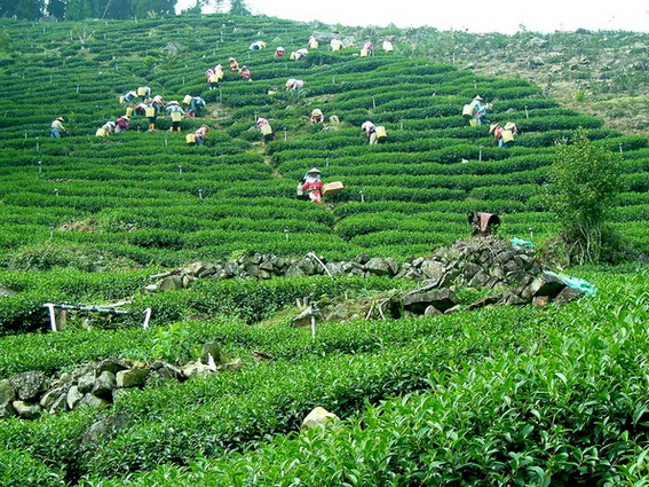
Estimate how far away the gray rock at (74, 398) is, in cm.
1018.8
